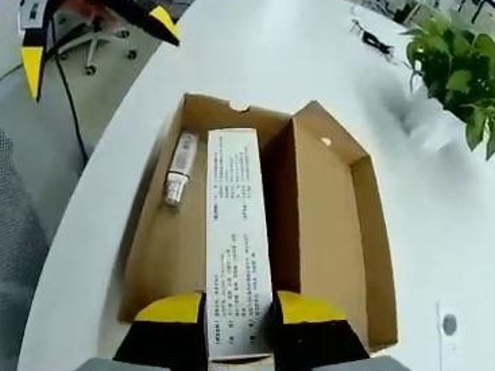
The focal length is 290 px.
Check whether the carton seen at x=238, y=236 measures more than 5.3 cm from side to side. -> nope
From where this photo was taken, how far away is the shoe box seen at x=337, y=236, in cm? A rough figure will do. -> 33
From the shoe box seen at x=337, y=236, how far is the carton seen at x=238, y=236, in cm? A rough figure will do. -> 24
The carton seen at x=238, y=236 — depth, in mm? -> 125
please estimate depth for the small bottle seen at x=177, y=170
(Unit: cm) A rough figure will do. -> 36
